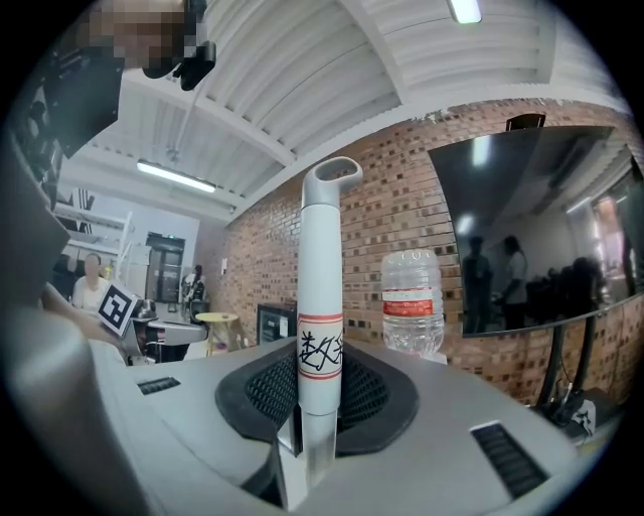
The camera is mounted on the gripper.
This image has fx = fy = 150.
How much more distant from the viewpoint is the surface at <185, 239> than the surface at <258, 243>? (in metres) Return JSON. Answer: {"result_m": 2.57}
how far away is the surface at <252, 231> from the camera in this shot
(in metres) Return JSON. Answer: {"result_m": 2.18}
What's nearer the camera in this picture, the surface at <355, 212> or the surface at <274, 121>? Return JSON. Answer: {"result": "surface at <355, 212>"}
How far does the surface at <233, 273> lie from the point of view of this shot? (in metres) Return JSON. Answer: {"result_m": 2.40}
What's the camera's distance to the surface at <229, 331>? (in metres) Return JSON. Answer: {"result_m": 2.18}
